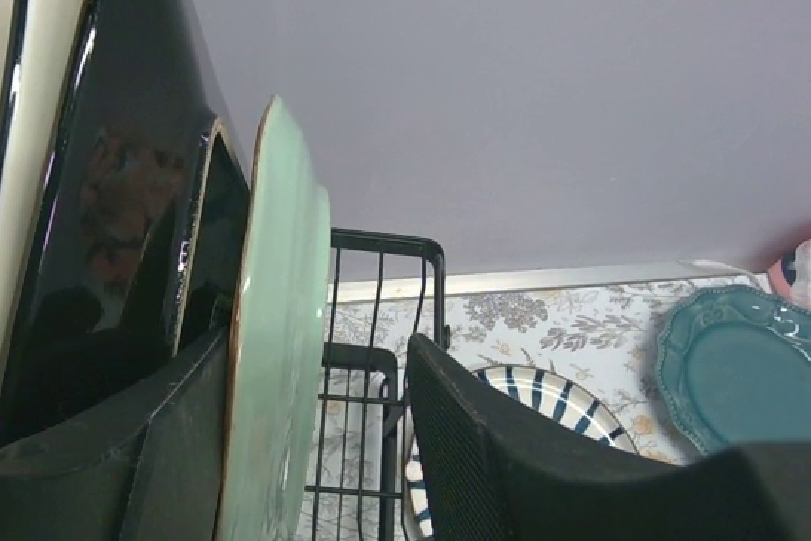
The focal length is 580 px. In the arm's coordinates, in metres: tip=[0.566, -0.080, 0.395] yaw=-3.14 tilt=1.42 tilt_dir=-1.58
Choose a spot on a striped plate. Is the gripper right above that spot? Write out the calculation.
Striped plate: at (541, 390)
Where the gripper would land: (288, 531)
Offset right in the image ≈ 0.221 m
Offset up in the image ≈ 0.119 m
Image right, in the arm's axes = (cos(yaw), sin(yaw)) = (cos(-3.14), sin(-3.14)) = (-1.000, -0.002)
Image up, in the arm's axes = (-sin(yaw), cos(yaw)) = (0.002, -1.000)
Move = offset right × image right + offset up × image up = 0.221 × (-1.000, -0.002) + 0.119 × (0.002, -1.000) = (-0.221, -0.119) m
Target = tip + move = (0.566, -0.080) + (-0.221, -0.119) = (0.345, -0.199) m
Distance to move = √((-0.221)² + (-0.119)²) = 0.251 m
Lined up (within 0.02 m)? 0.251 ≥ 0.02, so no
